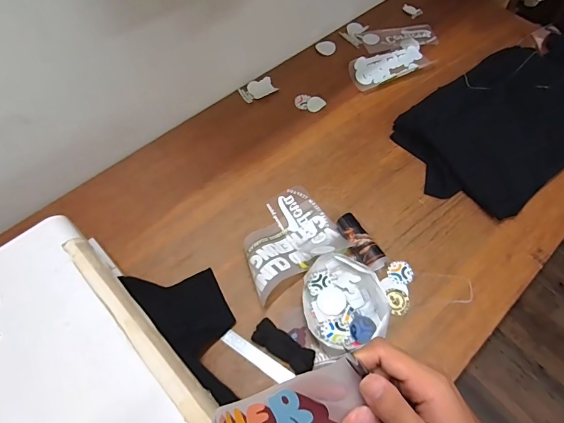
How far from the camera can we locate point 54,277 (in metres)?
0.667

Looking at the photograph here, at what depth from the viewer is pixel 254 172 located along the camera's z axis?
3.173ft

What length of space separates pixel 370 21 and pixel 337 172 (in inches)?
26.03

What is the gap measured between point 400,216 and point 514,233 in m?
0.277

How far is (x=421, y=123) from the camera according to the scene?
928mm

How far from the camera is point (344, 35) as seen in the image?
4.031ft

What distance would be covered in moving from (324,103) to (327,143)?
0.480ft

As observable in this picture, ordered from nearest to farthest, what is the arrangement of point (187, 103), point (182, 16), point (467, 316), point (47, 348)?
point (47, 348) < point (467, 316) < point (182, 16) < point (187, 103)

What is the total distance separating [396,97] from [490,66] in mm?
304

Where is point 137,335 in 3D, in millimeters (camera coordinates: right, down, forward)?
(-221, 193, 613)

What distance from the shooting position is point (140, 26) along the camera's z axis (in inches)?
37.03

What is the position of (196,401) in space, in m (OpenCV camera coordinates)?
(-0.122, 0.276, 0.562)

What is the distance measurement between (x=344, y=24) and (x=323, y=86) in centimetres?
29.4

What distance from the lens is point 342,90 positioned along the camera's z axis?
109.7 cm

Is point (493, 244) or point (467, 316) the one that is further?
point (493, 244)

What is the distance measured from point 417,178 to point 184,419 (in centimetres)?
72.5

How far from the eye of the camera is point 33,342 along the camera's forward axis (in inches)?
24.39

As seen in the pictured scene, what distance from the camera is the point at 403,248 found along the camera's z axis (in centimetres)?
84.2

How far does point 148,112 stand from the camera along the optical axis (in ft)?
3.463

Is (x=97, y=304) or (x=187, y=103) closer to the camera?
(x=97, y=304)

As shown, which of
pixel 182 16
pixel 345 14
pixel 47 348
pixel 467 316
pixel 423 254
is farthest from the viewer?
pixel 345 14

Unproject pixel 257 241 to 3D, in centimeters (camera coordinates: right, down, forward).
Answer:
(-5.0, 6.5, 83.2)
